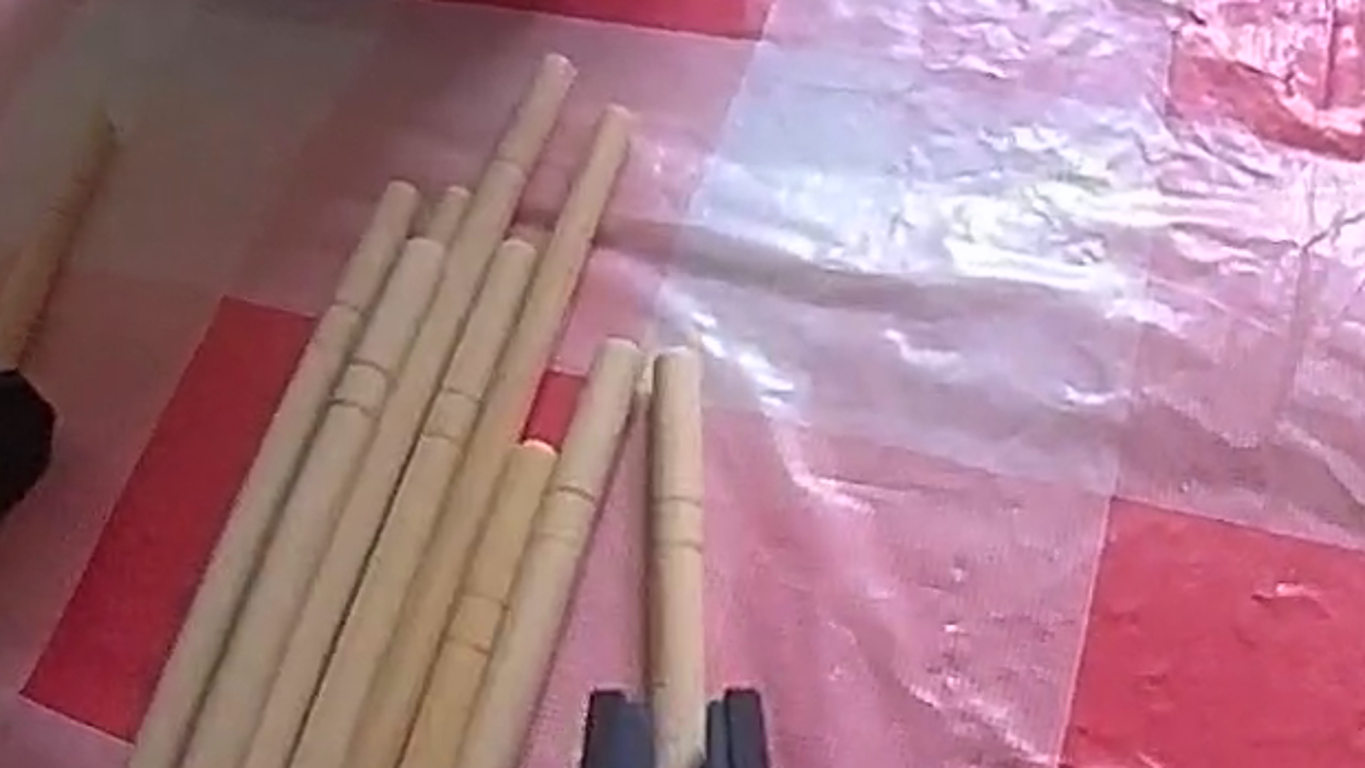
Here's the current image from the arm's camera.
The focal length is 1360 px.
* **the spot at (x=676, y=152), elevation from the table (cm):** 0
